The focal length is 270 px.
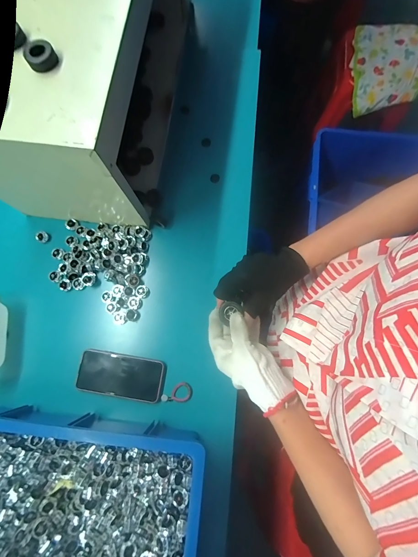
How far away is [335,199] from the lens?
100.4 cm

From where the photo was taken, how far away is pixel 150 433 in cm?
48.4

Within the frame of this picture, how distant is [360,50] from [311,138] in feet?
1.070

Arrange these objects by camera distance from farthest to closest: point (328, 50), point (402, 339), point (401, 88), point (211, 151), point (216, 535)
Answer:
point (328, 50) → point (401, 88) → point (211, 151) → point (216, 535) → point (402, 339)

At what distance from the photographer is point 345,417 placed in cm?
23.4

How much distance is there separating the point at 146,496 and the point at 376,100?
1376mm

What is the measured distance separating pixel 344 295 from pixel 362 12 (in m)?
1.340

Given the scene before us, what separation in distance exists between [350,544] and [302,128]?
4.135ft

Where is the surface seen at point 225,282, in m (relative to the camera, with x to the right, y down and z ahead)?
(0.025, 0.006, 0.404)

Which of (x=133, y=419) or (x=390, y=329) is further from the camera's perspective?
(x=133, y=419)

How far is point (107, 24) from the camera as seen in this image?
382 millimetres

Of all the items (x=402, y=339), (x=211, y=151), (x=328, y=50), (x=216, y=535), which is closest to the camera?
(x=402, y=339)

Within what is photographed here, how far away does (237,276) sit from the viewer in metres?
0.400

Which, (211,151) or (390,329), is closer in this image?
(390,329)

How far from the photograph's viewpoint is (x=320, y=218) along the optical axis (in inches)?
40.18

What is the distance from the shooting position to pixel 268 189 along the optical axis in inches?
45.72

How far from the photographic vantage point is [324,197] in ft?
3.288

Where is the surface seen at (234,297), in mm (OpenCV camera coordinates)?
(38, 28, 403)

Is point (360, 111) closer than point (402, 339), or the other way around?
point (402, 339)

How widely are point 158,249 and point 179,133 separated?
292 millimetres

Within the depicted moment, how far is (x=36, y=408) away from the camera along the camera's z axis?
0.546 m

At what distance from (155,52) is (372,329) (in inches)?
31.83

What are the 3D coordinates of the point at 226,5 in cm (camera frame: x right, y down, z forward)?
(5.1, -80.8, 78.8)
